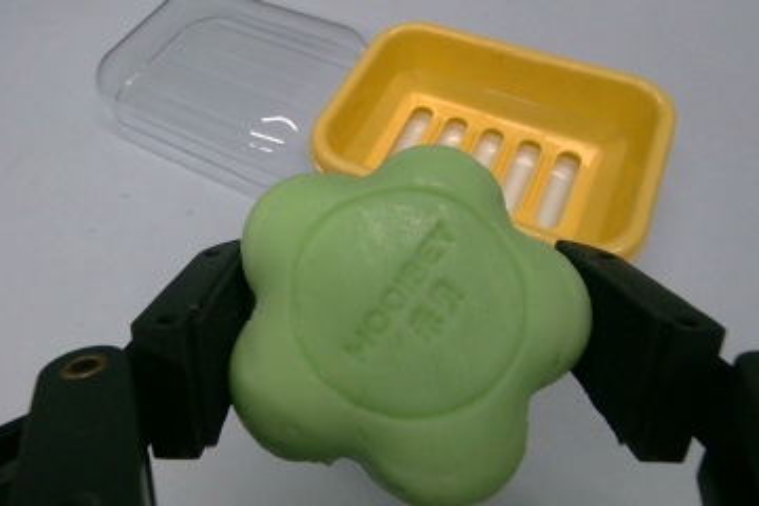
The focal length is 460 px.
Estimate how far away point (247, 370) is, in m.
0.071
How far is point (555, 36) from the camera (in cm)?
25.2
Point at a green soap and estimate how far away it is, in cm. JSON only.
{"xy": [420, 321], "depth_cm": 6.8}
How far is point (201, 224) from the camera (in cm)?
21.2
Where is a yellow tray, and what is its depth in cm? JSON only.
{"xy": [561, 121], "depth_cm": 20.5}
